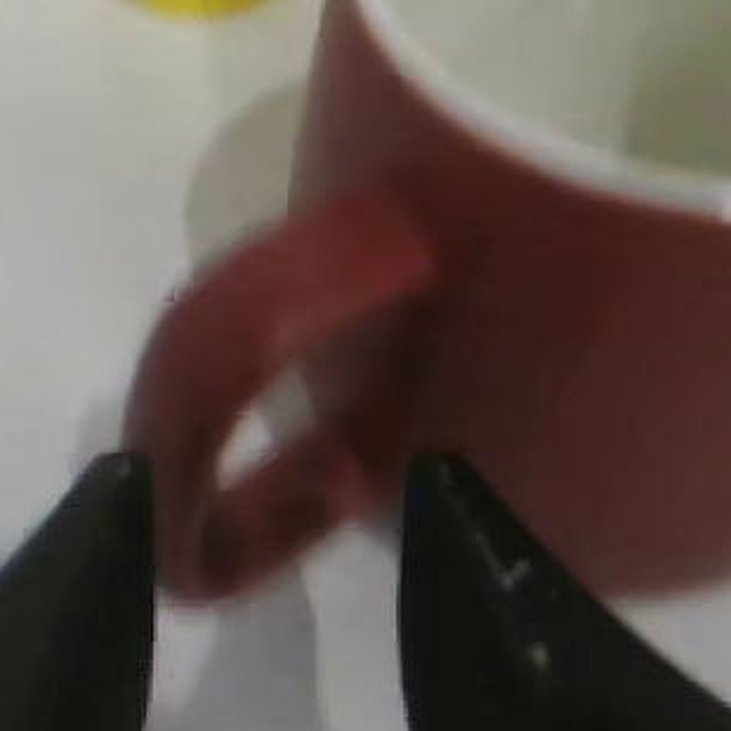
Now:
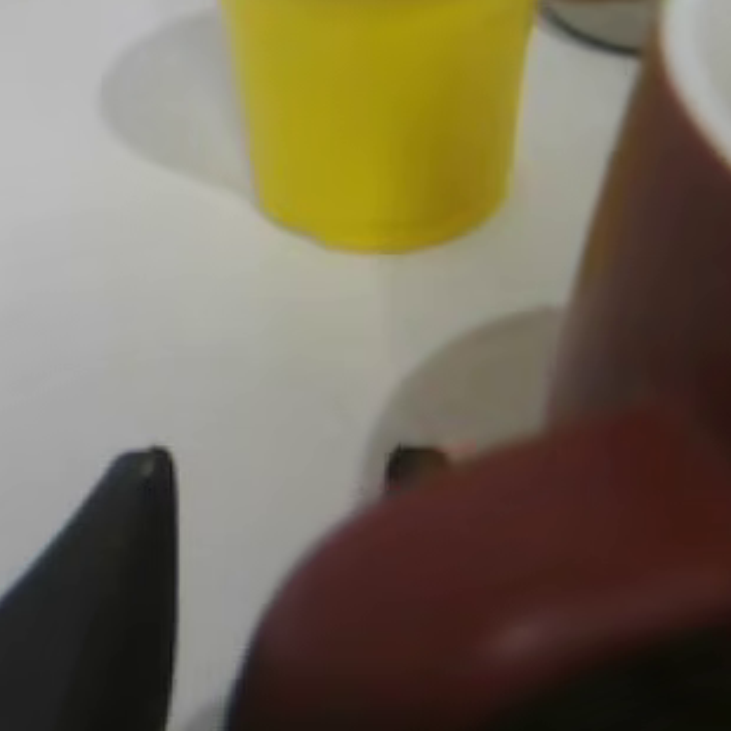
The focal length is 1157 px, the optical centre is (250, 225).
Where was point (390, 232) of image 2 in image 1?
[208, 5]
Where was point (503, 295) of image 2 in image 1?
[294, 56]
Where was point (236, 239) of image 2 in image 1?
[84, 9]
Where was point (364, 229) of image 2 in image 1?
[187, 3]
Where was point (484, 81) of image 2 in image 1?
out of view
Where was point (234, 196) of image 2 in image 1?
out of view
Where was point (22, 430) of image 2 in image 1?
out of view
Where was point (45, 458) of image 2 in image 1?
out of view
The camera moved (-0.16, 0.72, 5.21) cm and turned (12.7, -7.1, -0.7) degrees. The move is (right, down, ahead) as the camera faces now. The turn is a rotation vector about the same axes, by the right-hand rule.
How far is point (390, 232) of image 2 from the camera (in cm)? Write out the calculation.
Match in image 1: (208, 5)
Lens distortion: small
Corrected for the turn = (208, 5) rotated by (-12.7, 7.1, 0.7) degrees = (353, 264)
Parallax in x = 353 − 390 = -37 px
Pixels from centre = 353 − 250 = 103 px
Depth = (focal length × move right − pixels from centre × move ahead) / parallax = (1157 × (-0.16) − 103 × 5.21) / (-37) = (-185.12 − 536.63) / (-37) = -721.75 / (-37) = 19.5 cm
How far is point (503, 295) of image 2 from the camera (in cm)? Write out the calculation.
Match in image 1: (294, 56)
Lens distortion: small
Corrected for the turn = (294, 56) rotated by (-12.7, 7.1, 0.7) degrees = (439, 315)
Parallax in x = 439 − 503 = -64 px
Pixels from centre = 439 − 250 = 189 px
Depth = (focal length × move right − pixels from centre × move ahead) / parallax = (1157 × (-0.16) − 189 × 5.21) / (-64) = (-185.12 − 984.69) / (-64) = -1169.81 / (-64) = 18.3 cm
